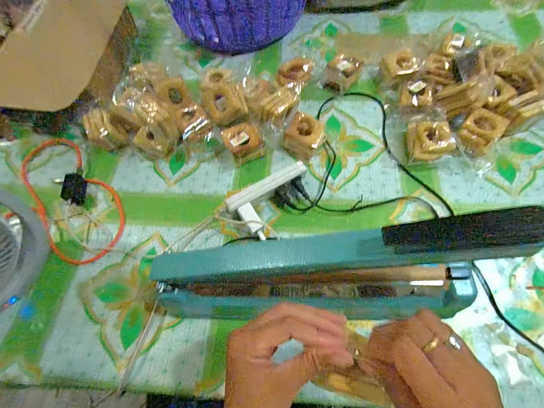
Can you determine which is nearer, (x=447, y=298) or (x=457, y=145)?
(x=447, y=298)

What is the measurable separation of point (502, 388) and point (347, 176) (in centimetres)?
35.9

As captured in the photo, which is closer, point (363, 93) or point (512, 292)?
point (512, 292)

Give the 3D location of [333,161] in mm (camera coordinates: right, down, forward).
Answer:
(113, -78, 515)

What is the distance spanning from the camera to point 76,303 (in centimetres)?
43.5

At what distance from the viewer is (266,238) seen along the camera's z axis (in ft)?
1.452

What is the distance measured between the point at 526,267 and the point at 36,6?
3.738 ft

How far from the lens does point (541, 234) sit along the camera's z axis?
207mm

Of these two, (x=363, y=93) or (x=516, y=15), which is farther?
(x=516, y=15)

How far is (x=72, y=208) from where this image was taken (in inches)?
19.71

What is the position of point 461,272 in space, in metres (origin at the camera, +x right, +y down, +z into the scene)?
(0.228, 0.082, 0.339)

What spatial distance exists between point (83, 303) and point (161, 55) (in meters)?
0.573

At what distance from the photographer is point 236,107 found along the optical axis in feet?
1.730

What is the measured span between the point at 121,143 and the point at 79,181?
0.104m

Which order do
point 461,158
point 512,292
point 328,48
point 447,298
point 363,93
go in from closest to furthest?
point 447,298
point 512,292
point 461,158
point 363,93
point 328,48

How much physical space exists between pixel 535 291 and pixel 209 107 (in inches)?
23.62

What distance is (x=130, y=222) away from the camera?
0.493m

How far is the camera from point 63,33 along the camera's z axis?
29.11 inches

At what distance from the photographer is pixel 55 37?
2.377 ft

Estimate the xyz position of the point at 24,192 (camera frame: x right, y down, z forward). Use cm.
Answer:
(-46.8, -2.2, 53.5)

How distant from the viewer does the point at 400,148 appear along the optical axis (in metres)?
0.514

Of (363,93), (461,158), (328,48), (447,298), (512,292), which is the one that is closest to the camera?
(447,298)

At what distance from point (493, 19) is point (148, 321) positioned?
958mm
